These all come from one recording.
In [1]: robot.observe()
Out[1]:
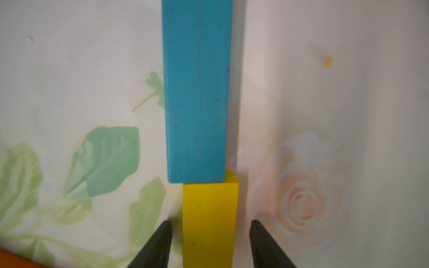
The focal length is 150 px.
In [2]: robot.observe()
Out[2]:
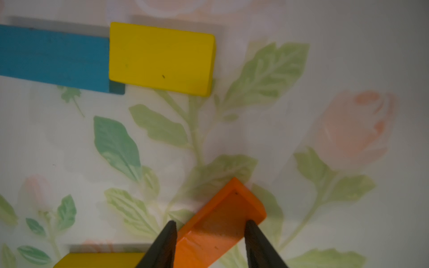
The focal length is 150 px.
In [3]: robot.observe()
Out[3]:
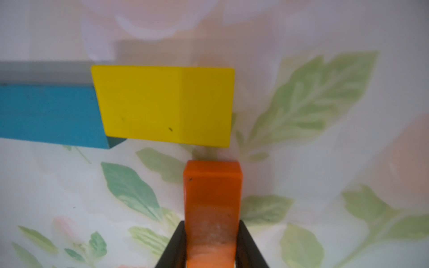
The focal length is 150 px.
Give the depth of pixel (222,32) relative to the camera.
approximately 62 millimetres
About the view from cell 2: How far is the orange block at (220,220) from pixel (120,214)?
approximately 86 millimetres
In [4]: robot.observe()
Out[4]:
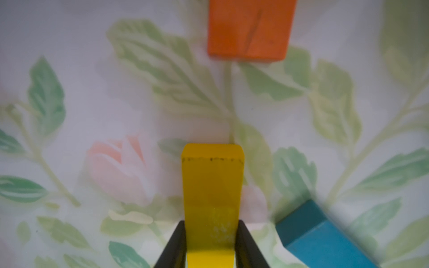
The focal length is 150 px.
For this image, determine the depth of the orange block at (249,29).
approximately 53 millimetres
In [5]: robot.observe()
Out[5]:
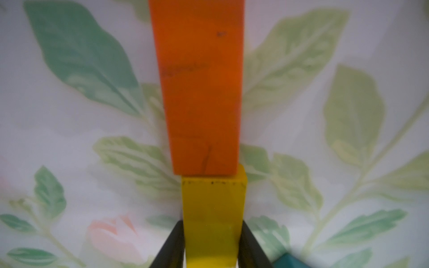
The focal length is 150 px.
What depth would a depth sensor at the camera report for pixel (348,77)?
approximately 64 millimetres
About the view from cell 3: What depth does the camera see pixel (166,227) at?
approximately 112 millimetres
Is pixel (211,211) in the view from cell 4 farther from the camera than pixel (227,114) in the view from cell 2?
nope
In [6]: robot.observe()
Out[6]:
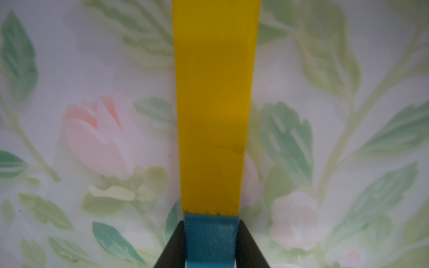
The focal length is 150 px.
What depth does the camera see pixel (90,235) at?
approximately 109 millimetres
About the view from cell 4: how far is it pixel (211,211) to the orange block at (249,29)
approximately 75 millimetres
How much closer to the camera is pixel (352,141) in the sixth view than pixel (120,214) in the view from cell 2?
45 millimetres
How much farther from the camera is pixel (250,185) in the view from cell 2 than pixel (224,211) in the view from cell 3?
29 millimetres
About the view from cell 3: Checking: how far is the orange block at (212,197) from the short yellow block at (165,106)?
approximately 47 millimetres
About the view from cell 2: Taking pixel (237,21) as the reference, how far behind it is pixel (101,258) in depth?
approximately 38 millimetres
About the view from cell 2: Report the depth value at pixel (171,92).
approximately 99 millimetres
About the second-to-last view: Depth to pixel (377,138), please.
approximately 74 millimetres
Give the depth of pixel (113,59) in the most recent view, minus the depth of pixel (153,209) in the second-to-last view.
-21 millimetres
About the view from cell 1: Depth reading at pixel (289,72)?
approximately 86 millimetres
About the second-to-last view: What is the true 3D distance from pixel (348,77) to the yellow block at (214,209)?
approximately 81 millimetres
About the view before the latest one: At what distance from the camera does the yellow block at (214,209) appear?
approximately 73 millimetres
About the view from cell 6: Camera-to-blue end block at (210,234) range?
approximately 80 millimetres
